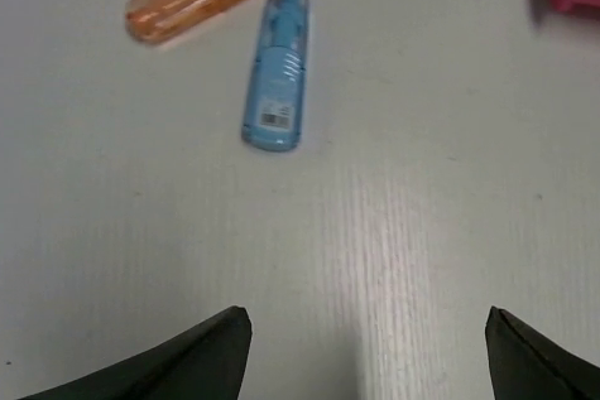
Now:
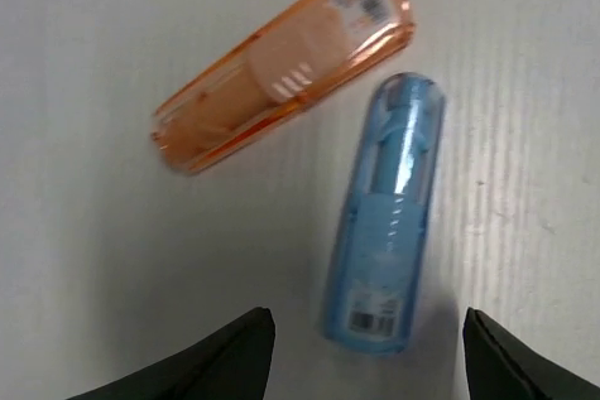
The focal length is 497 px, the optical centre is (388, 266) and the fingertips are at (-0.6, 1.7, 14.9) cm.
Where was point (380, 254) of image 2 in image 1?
[278, 80]
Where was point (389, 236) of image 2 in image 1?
[283, 70]
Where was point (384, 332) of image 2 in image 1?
[283, 127]
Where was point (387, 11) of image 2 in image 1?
out of view
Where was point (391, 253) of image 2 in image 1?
[285, 79]
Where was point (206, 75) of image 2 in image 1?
out of view
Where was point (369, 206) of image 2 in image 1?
[269, 54]
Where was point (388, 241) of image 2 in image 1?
[282, 72]
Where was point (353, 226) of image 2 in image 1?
[259, 68]
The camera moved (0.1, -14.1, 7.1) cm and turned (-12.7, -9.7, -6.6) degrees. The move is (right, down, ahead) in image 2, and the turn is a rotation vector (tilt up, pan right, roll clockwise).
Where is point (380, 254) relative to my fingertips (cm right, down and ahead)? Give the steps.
In image 1: (278, 80)
Lens distortion: small
With the camera's turn undone = (278, 80) rotated by (12.7, 9.7, 6.6) degrees = (387, -62)
Disparity in y = -62 - 254 = -316 px
Pixels from centre = -62 - 266 = -328 px
Depth = (focal length × move down - pixels from centre × move ahead) / disparity = (497 × (-14.1) - (-328) × 7.1) / (-316) = (-7007.7 - (-2328.8)) / (-316) = -4678.9 / (-316) = 14.8 cm
Right of the camera = (x - centre x) × depth / focal length = (380 - 388) × 14.8 / 497 = -0.2 cm
Down from the camera = (y - centre y) × depth / focal length = (254 - 266) × 14.8 / 497 = -0.4 cm
From the fingertips = (right, down, depth) - fingertips = (-0.2, -0.4, 14.8) - (-0.6, 1.7, 14.9) = (0.4, -2.1, -0.1) cm
Would the fingertips close on that exact spot? maybe
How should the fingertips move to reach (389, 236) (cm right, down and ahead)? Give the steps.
In image 1: (283, 70)
Lens distortion: small
With the camera's turn undone = (283, 70) rotated by (12.7, 9.7, 6.6) degrees = (393, -74)
Disparity in y = -74 - 236 = -310 px
Pixels from centre = -74 - 266 = -340 px
Depth = (focal length × move down - pixels from centre × move ahead) / disparity = (497 × (-14.1) - (-340) × 7.1) / (-310) = (-7007.7 - (-2414)) / (-310) = -4593.7 / (-310) = 14.8 cm
Right of the camera = (x - centre x) × depth / focal length = (389 - 388) × 14.8 / 497 = 0.0 cm
Down from the camera = (y - centre y) × depth / focal length = (236 - 266) × 14.8 / 497 = -0.9 cm
From the fingertips = (right, down, depth) - fingertips = (0.0, -0.9, 14.8) - (-0.6, 1.7, 14.9) = (0.6, -2.6, -0.1) cm
Would the fingertips close on that exact spot? no
